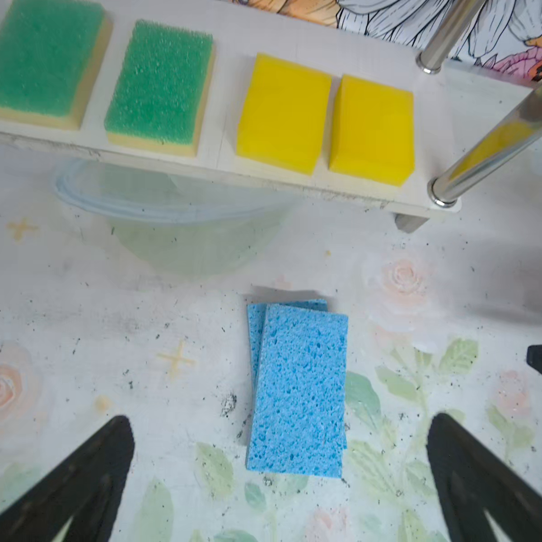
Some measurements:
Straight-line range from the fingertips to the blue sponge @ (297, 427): 17 centimetres.
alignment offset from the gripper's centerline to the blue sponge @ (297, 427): 1 centimetre right, then 13 centimetres down.
